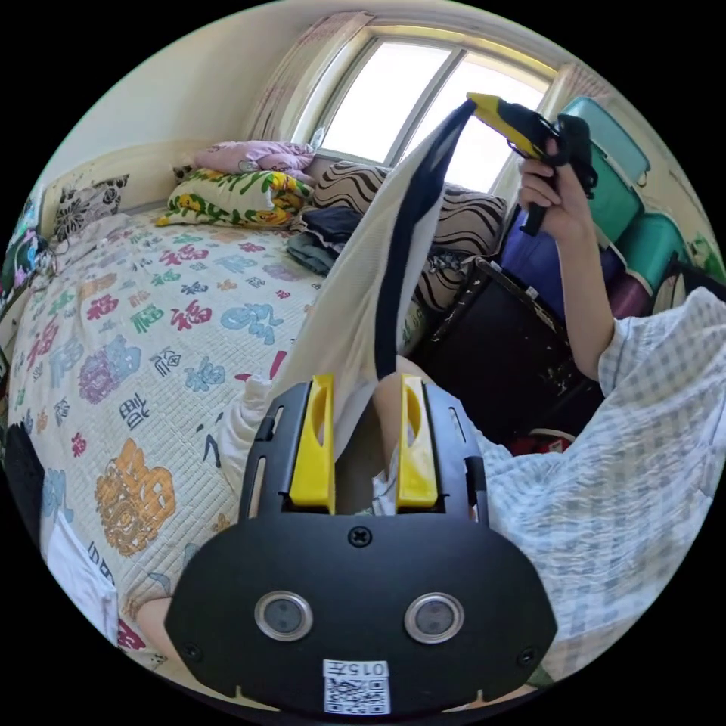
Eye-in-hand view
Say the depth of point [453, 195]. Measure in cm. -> Maybe 78.6 cm.
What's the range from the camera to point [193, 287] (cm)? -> It's about 53.8 cm away.
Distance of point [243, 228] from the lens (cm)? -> The camera is 102.2 cm from point [243, 228].
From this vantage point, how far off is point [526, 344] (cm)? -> Looks like 68.1 cm.
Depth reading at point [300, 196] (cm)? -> Point [300, 196] sits about 112.5 cm away.
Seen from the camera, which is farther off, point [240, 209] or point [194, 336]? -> Point [240, 209] is farther.
